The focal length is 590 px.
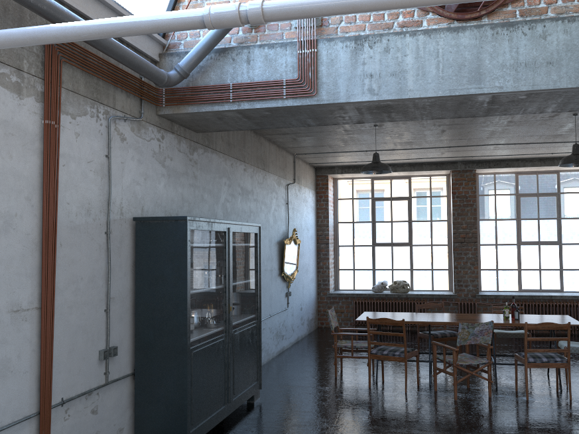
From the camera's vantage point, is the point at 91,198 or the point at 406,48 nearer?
the point at 91,198

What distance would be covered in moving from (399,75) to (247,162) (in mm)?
4011

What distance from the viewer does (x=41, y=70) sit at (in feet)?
14.9

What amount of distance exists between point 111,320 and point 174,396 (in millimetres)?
944

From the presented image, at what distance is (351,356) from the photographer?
885cm

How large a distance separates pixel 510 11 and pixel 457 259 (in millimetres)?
8649

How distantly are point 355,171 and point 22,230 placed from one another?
1048cm

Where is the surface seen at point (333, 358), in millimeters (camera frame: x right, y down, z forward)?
(774, 2492, 10380)

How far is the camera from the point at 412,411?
7009mm

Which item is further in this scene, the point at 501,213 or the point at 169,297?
the point at 501,213

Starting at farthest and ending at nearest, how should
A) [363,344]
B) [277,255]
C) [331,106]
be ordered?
1. [277,255]
2. [363,344]
3. [331,106]

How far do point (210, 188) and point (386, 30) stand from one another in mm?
3170

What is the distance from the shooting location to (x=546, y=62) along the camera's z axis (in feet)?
17.6

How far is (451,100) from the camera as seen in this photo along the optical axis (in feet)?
19.0

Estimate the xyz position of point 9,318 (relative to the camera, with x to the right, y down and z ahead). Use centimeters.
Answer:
(-196, 71, 417)

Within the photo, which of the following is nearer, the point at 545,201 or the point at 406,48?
the point at 406,48

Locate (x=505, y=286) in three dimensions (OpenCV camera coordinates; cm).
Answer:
(517, 166, 1396)

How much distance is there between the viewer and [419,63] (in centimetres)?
567

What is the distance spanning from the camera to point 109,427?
5.36m

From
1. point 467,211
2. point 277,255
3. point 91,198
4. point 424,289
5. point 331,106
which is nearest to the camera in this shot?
point 91,198

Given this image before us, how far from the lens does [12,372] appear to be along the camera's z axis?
419cm

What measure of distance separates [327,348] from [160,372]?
6093 mm

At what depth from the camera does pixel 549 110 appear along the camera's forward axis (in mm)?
6266
